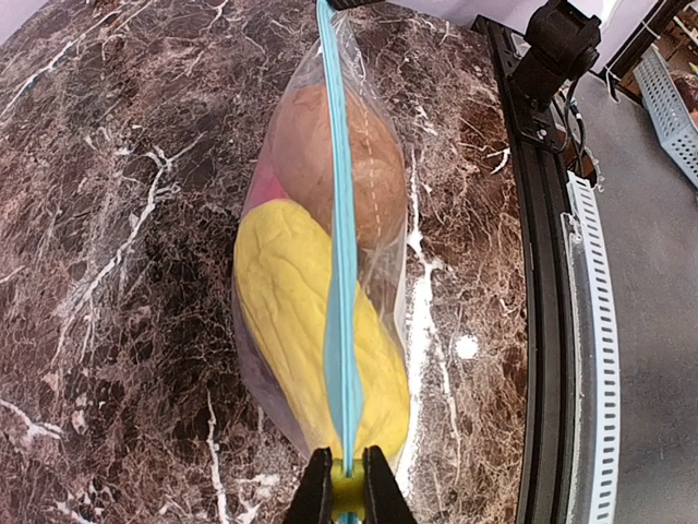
Query: Need depth of the surface at x=209, y=396 from the camera. No need to be exact. Say it as you would aloud.
Result: twenty-three centimetres
Query: If you measured from the camera, would the surface at x=564, y=509 or the surface at x=593, y=58 be closer?
Result: the surface at x=564, y=509
Query: Tell which is farther away: the surface at x=41, y=272 or the surface at x=512, y=121.
Result: the surface at x=512, y=121
Query: From this vantage point, how far off is the surface at x=107, y=403? No need to be exact. Say it as you would aloud.
Result: twenty-one centimetres
Query: I need the actual distance from the surface at x=107, y=403 to the surface at x=41, y=272, not the on-screen one. No need to be exact. Say it as you would aloud.
Result: twelve centimetres
Query: Estimate the distance from the camera to the surface at x=565, y=94. No need to be exact. Say it as you would aloud.
Result: forty-four centimetres
